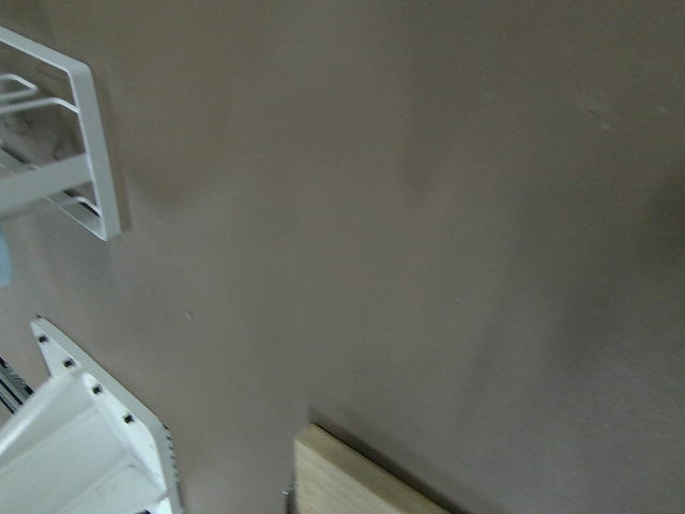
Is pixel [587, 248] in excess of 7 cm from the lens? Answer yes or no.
yes
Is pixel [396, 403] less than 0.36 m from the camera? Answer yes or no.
yes
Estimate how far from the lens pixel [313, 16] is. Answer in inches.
7.6 in
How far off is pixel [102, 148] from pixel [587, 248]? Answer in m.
0.304 m
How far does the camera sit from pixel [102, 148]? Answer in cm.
33.3 cm
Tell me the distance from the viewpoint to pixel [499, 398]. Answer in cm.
22.4 cm
